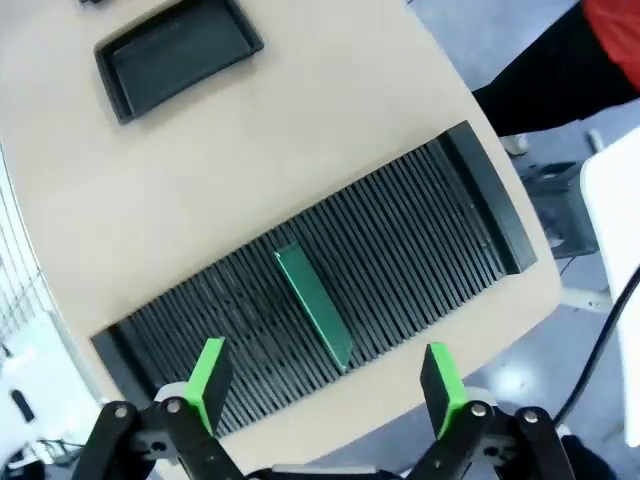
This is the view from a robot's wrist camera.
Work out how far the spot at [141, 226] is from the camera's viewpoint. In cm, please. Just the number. 37.9
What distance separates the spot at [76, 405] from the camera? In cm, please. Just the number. 48.3
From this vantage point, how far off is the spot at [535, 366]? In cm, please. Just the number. 136.4
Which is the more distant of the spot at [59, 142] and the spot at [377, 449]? spot at [377, 449]
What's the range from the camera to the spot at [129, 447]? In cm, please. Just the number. 7.9
